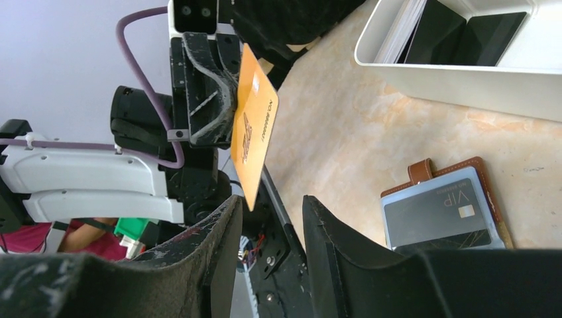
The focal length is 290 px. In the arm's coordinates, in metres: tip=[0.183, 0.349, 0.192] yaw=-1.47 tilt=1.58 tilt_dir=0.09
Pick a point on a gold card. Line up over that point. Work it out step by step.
Gold card: at (258, 99)
Going straight down, the gripper lands at: (452, 273)
Gap right in the image: about 0.025 m (as if seen from straight overhead; perspective puts the point's pixel left of the landing spot)
Gap up in the image: about 0.037 m
Image right, in the arm's axes = (cos(yaw), sin(yaw)) = (cos(-1.47), sin(-1.47)) = (0.101, -0.995)
Image up, in the arm's axes = (-sin(yaw), cos(yaw)) = (0.995, 0.101)
Move = gap right * image right + gap up * image up = 0.025 * (0.101, -0.995) + 0.037 * (0.995, 0.101) = (0.039, -0.021) m
Target = tip + move = (0.183, 0.349) + (0.039, -0.021) = (0.222, 0.328) m
Length of the move = sqrt(0.039^2 + (-0.021)^2) = 0.044 m
Lined up before moving (within 0.02 m)? 0.044 >= 0.02, so no
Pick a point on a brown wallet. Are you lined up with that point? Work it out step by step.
Brown wallet: at (422, 172)
Going straight down, the gripper lands at: (452, 273)
Gap right in the image: about 0.016 m (as if seen from straight overhead; perspective puts the point's pixel left of the landing spot)
Gap up in the image: about 0.086 m
Image right, in the arm's axes = (cos(yaw), sin(yaw)) = (cos(-1.47), sin(-1.47)) = (0.101, -0.995)
Image up, in the arm's axes = (-sin(yaw), cos(yaw)) = (0.995, 0.101)
Move = gap right * image right + gap up * image up = 0.016 * (0.101, -0.995) + 0.086 * (0.995, 0.101) = (0.087, -0.007) m
Target = tip + move = (0.183, 0.349) + (0.087, -0.007) = (0.270, 0.342) m
Length of the move = sqrt(0.087^2 + (-0.007)^2) = 0.087 m
Lined up (within 0.02 m)? 0.087 >= 0.02, so no
